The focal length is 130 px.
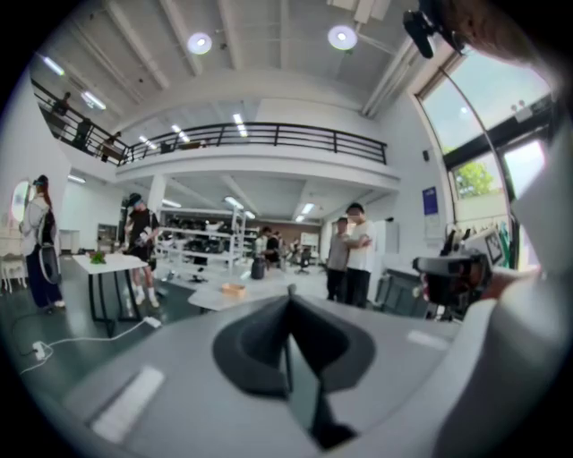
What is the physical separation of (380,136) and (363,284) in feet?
12.65

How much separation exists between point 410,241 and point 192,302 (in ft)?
10.55

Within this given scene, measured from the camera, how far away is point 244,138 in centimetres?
264.0

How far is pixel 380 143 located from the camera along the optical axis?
2656 mm

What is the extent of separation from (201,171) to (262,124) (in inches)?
65.90

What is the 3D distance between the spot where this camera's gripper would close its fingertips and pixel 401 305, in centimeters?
252.5

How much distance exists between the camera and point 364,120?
285.4 cm

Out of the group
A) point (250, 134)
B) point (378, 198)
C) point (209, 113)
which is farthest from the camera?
point (209, 113)

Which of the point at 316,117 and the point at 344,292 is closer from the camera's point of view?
the point at 344,292

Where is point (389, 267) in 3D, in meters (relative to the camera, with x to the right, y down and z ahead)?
(1.920, 0.709, 2.164)

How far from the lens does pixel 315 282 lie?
14.491ft

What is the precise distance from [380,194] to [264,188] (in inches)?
126.23

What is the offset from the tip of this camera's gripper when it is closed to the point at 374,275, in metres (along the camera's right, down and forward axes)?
(1.766, 0.893, 2.291)

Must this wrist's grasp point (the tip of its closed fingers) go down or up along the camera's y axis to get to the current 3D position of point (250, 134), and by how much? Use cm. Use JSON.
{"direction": "up", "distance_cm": 219.4}

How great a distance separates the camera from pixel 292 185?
3.55 metres

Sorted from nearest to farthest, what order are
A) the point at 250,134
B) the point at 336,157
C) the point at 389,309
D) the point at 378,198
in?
the point at 389,309 → the point at 336,157 → the point at 250,134 → the point at 378,198

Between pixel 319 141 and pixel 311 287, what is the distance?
388.7cm

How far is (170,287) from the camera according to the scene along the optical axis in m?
2.04

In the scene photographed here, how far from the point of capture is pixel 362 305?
4.671 ft

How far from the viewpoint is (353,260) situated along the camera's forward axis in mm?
1594

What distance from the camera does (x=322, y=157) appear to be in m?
2.26

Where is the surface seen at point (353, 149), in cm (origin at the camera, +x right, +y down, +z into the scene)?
(150.2, -183.9, 265.8)

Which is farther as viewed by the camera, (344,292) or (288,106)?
(288,106)

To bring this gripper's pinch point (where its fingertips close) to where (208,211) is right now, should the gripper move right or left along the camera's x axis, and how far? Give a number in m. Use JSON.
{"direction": "left", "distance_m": 1.518}

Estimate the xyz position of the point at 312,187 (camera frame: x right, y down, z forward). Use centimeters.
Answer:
(68.8, -115.8, 355.6)

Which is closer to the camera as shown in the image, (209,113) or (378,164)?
(378,164)

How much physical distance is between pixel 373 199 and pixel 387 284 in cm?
232.3
